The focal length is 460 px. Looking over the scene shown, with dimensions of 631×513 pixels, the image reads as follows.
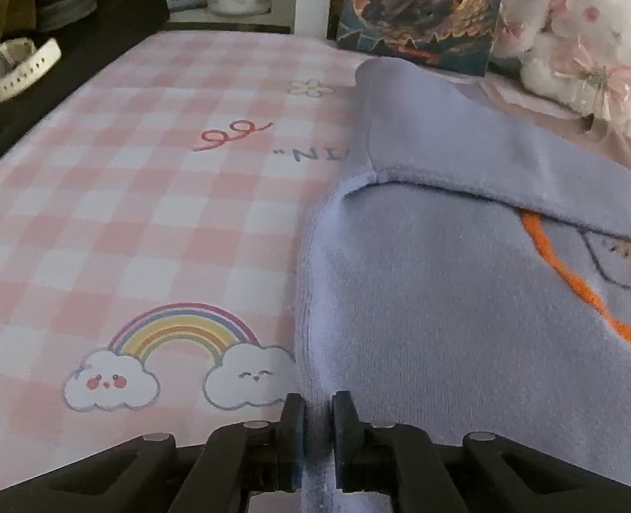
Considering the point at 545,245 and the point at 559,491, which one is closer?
the point at 559,491

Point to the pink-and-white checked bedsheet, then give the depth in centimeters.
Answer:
(104, 214), 24.3 centimeters

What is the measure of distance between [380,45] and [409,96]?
17.0 cm

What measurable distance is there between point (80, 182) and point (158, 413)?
6.80 inches

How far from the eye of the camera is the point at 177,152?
0.959 ft

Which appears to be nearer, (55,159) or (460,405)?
(460,405)

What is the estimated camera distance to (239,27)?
0.520 metres

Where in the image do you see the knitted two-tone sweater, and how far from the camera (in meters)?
[470,349], 0.183 meters

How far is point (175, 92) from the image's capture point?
14.20 inches

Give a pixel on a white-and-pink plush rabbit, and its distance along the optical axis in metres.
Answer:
[598,49], 0.381 metres

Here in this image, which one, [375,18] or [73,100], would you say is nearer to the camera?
[73,100]

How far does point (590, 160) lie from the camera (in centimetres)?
31.9

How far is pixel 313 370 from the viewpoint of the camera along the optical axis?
0.552ft

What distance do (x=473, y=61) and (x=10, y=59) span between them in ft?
1.486

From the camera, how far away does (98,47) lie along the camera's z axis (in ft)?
1.266

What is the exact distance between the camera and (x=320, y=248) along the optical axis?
223mm

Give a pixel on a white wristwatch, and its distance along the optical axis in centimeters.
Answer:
(10, 71), 32.7 centimeters

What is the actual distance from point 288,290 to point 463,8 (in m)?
0.373

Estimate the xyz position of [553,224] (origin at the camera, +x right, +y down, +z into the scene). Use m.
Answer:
(0.151, -0.023, 0.263)

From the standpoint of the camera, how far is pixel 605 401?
0.163 m

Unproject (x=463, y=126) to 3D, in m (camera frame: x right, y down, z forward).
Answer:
(0.108, -0.097, 0.315)
